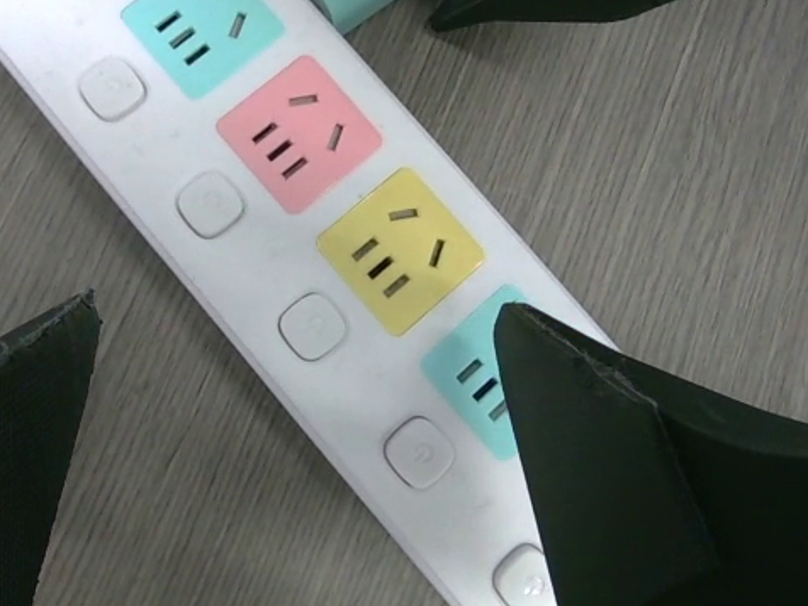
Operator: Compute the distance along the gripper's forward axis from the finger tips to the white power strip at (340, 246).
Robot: ~1.1 inches
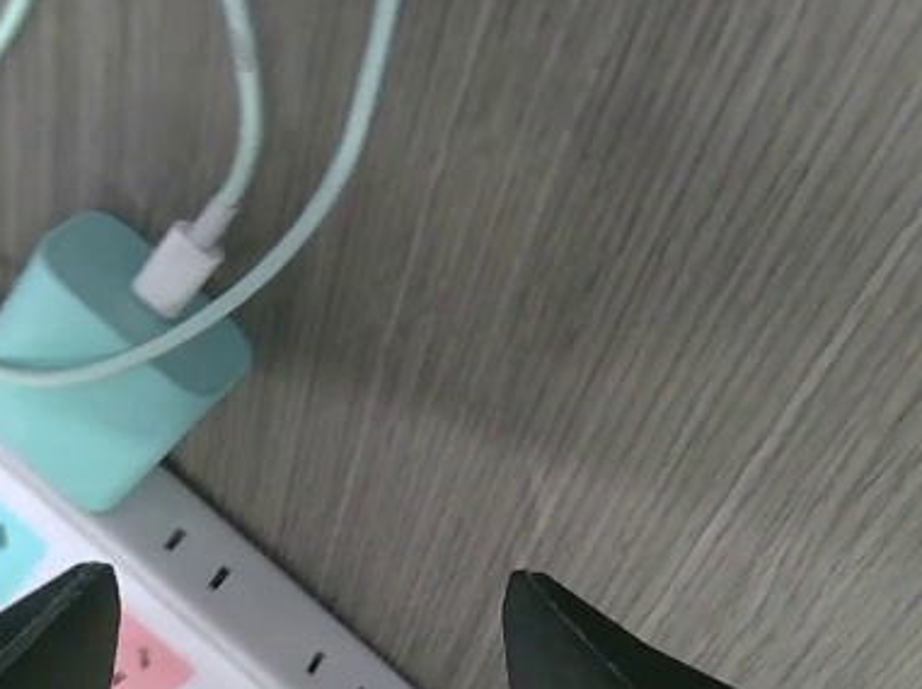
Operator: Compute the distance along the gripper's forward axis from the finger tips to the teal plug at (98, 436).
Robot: ~1.6 inches
